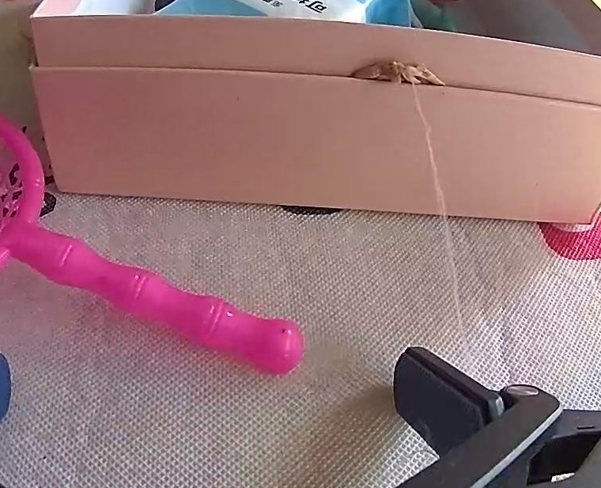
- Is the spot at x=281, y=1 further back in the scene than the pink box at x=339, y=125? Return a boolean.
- True
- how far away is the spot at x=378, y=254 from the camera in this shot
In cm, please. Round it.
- 19 centimetres.
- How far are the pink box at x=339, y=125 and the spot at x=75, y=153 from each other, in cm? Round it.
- 9 centimetres.
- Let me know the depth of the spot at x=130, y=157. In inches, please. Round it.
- 7 inches.
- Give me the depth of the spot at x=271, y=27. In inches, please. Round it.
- 6 inches.
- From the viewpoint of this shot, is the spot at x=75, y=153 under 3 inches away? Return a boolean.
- False
